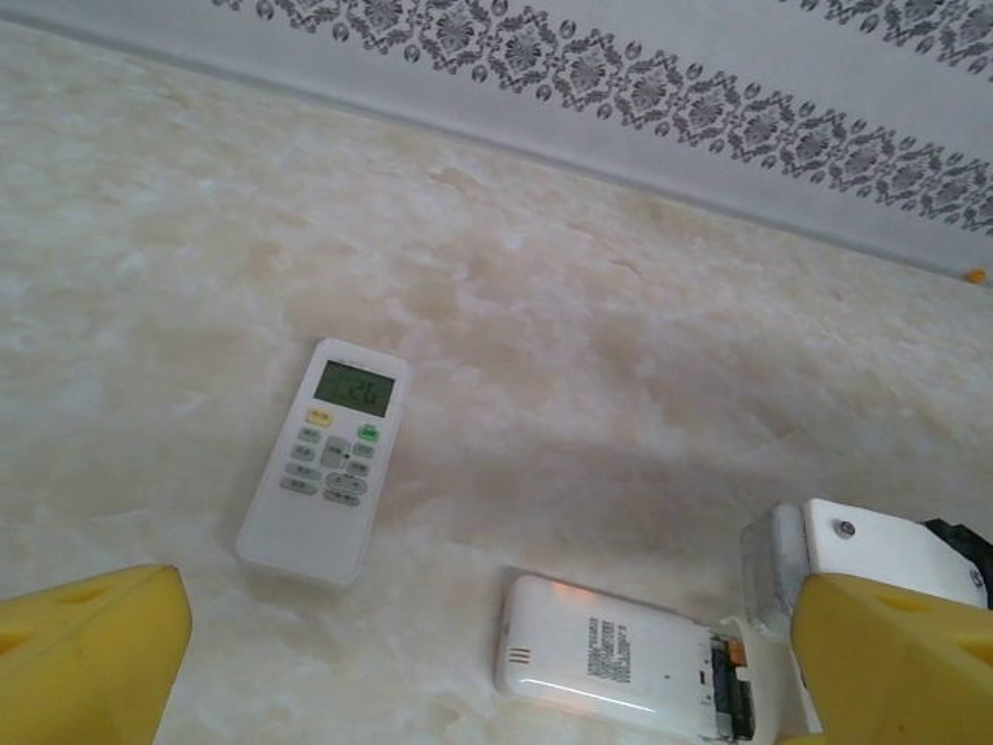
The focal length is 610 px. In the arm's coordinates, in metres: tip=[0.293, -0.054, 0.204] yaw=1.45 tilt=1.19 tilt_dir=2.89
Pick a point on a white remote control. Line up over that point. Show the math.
White remote control: pixel (307, 523)
Where the gripper would land: below the picture
Error right in the picture ≈ -0.028 m
Error up in the picture ≈ 0.092 m
Picture right, in the arm's axes = (cos(yaw), sin(yaw)) = (cos(1.45), sin(1.45)) = (0.121, 0.993)
Picture up, in the arm's axes = (-sin(yaw), cos(yaw)) = (-0.993, 0.121)
Move = error right × picture right + error up × picture up = -0.028 × (0.121, 0.993) + 0.092 × (-0.993, 0.121) = (-0.095, -0.017) m
New position = tip + move = (0.293, -0.054) + (-0.095, -0.017) = (0.198, -0.071) m
Distance to move = √((-0.095)² + (-0.017)²) = 0.097 m
Already lined up (within 0.02 m)? 0.097 ≥ 0.02, so no
